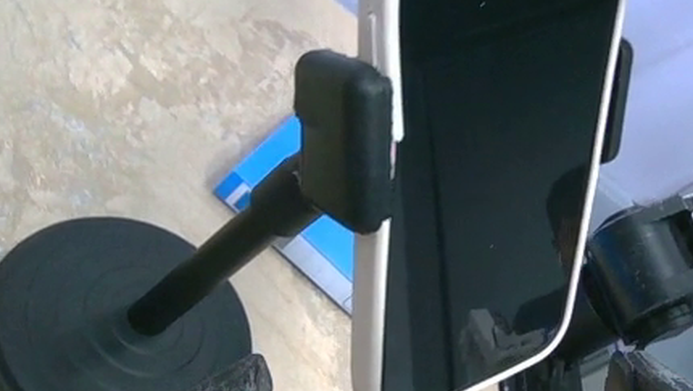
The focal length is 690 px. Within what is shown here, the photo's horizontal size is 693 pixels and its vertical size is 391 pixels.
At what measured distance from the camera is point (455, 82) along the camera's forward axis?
0.508 ft

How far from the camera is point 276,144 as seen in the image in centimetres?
43.3

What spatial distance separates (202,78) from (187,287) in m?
0.211

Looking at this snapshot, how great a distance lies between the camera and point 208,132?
0.429 metres

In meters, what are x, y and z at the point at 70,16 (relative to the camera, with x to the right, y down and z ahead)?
(-0.143, -0.094, 0.412)

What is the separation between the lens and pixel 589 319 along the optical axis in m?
0.467

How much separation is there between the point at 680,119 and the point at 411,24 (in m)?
0.685

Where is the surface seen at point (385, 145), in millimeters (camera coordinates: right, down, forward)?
(8, -10, 143)

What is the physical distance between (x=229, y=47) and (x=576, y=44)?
1.146 feet

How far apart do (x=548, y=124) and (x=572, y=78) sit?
1.3 cm

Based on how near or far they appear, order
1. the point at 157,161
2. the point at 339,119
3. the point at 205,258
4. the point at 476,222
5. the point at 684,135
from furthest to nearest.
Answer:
1. the point at 684,135
2. the point at 157,161
3. the point at 205,258
4. the point at 476,222
5. the point at 339,119

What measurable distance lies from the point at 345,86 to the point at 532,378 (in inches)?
15.59

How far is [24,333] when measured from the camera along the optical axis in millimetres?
287

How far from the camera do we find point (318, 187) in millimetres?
154

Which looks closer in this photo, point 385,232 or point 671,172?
point 385,232

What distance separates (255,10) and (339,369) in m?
0.273

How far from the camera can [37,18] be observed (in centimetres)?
39.9

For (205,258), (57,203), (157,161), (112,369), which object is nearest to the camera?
(205,258)

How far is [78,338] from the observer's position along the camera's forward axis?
29.7cm

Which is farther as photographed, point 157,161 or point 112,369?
point 157,161

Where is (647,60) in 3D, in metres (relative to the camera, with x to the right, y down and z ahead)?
(0.306, -0.141, 0.676)

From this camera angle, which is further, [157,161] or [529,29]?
[157,161]

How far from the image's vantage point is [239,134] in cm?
44.5
